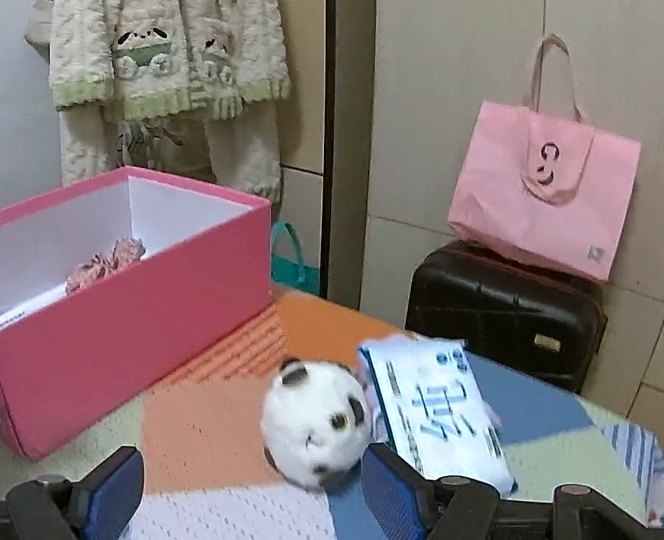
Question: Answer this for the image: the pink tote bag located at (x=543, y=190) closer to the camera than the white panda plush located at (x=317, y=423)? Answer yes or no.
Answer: no

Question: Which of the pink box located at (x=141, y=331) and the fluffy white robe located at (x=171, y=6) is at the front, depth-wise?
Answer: Pretty sure it's the pink box.

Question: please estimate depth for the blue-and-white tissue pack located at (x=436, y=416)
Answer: Roughly 13.7 inches.

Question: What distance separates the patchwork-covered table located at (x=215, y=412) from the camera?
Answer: Around 15.5 inches.

